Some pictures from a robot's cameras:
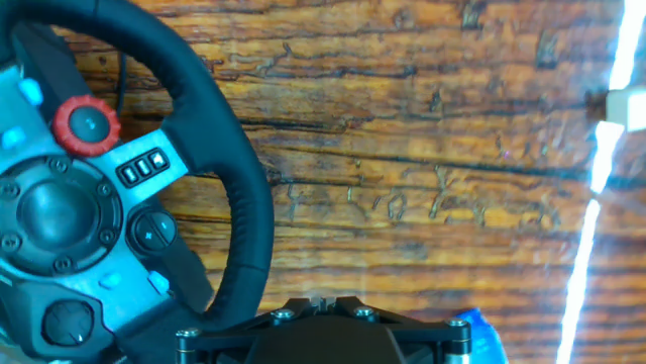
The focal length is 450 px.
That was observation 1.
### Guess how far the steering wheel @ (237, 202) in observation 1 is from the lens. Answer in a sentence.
It's roughly 0.330 m from the lens.

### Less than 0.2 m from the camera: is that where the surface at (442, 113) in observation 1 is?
No.

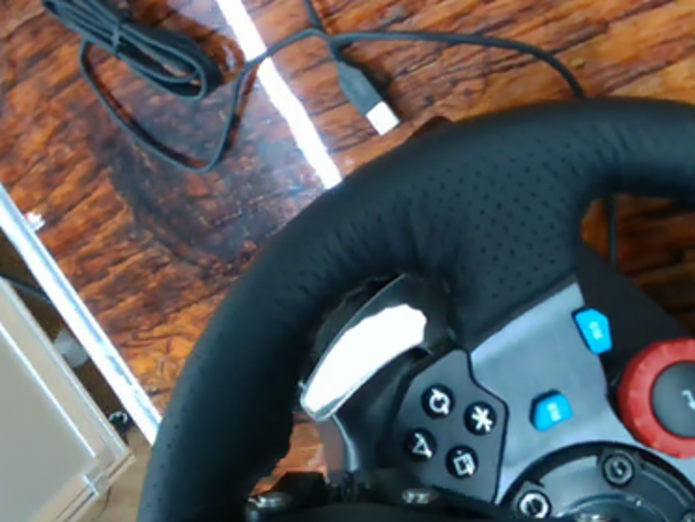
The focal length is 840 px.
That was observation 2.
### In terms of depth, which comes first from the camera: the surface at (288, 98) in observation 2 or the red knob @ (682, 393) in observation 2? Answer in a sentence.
The red knob @ (682, 393) in observation 2 is nearer.

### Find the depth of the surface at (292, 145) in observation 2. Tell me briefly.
Somewhere near 0.443 m.

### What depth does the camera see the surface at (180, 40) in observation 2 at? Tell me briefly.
Close to 0.429 m.

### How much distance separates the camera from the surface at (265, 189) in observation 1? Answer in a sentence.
It's about 0.336 m away.

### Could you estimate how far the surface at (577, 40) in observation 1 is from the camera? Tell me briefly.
About 0.414 m from the camera.

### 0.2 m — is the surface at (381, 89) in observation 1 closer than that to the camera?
No.

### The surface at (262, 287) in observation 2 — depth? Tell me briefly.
0.241 m.

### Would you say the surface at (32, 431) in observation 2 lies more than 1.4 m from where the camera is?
Yes.

